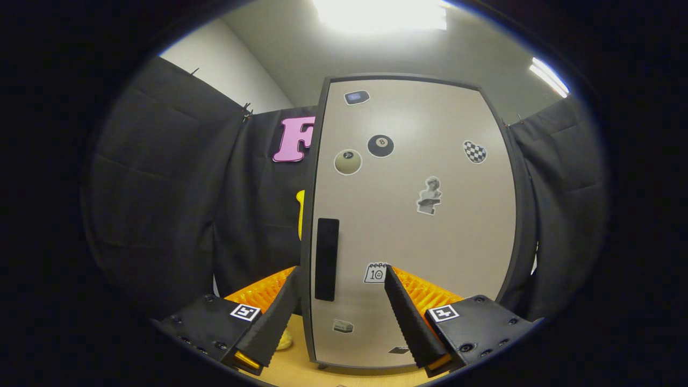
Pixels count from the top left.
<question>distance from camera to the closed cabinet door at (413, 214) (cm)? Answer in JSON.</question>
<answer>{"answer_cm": 24.0}</answer>
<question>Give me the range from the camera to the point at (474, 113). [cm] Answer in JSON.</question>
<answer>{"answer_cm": 23.0}</answer>
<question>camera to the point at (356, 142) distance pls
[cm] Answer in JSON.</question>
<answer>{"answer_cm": 27.8}</answer>
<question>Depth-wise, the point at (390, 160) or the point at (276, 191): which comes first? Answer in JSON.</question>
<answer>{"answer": "point at (390, 160)"}</answer>
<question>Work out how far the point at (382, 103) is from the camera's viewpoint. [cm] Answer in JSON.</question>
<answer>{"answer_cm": 28.0}</answer>
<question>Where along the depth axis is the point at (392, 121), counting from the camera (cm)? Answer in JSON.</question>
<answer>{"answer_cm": 27.0}</answer>
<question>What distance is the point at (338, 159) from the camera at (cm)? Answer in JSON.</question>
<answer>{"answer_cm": 27.9}</answer>
